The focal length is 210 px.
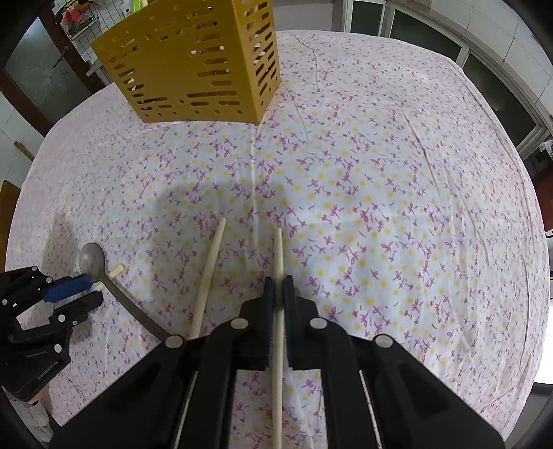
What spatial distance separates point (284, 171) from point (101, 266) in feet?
0.58

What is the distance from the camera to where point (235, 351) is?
0.07 metres

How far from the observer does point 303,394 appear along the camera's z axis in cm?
10.1

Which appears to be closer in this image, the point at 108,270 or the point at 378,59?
the point at 108,270

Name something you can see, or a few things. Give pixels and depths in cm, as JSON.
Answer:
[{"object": "yellow holder", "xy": [194, 66], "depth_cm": 11.8}]

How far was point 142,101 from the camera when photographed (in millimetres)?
163

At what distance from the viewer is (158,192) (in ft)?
0.52

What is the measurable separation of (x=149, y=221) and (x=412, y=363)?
18.6cm

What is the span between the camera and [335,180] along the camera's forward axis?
0.469 feet

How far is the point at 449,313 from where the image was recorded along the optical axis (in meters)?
0.10

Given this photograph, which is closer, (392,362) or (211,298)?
(392,362)

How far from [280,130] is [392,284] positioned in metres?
0.14

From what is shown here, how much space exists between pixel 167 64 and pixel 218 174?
107mm

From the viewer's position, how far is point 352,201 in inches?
5.38

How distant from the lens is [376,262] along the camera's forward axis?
0.402ft

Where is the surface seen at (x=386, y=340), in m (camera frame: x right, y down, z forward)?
(0.041, 0.042, 0.064)

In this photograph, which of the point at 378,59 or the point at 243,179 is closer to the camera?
the point at 243,179

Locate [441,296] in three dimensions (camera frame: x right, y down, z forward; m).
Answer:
(0.114, 0.048, 0.109)
